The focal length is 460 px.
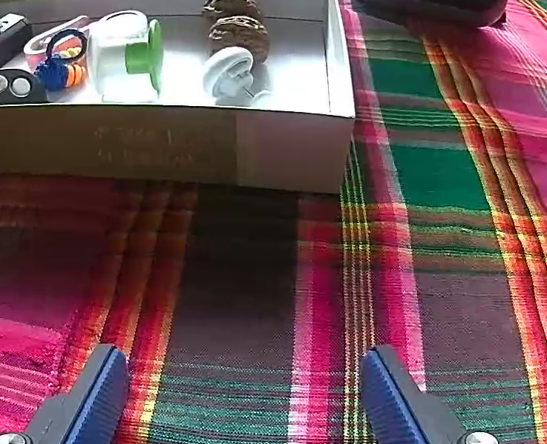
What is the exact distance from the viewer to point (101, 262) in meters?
0.14

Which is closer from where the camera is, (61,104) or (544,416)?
(544,416)

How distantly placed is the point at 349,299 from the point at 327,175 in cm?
4.5

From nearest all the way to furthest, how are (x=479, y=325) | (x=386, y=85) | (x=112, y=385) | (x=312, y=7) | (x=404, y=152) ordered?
1. (x=112, y=385)
2. (x=479, y=325)
3. (x=404, y=152)
4. (x=386, y=85)
5. (x=312, y=7)

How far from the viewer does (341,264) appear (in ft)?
0.48

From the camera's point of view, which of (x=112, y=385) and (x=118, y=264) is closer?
(x=112, y=385)

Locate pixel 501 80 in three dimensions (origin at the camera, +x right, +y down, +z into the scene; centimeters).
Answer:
(13.4, -8.3, 23.5)

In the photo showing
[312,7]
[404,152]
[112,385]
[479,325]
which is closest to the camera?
[112,385]

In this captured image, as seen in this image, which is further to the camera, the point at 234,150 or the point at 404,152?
the point at 404,152

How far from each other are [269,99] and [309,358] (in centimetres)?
11.9

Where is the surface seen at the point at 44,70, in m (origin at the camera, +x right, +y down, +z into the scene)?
(-0.108, -0.074, 0.191)

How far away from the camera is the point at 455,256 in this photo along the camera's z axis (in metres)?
0.15

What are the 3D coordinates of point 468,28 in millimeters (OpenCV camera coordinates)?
(137, -134, 277)

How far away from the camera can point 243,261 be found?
0.15 m

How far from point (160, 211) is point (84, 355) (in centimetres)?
5.8

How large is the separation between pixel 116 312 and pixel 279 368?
5.2 cm

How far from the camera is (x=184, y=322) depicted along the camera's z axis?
5.16 inches

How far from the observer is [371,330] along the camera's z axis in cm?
13.2

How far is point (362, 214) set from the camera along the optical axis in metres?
0.16

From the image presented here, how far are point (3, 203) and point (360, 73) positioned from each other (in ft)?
0.59

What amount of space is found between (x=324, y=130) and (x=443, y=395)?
89 mm

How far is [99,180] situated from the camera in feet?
0.54

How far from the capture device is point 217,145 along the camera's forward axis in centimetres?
14.9
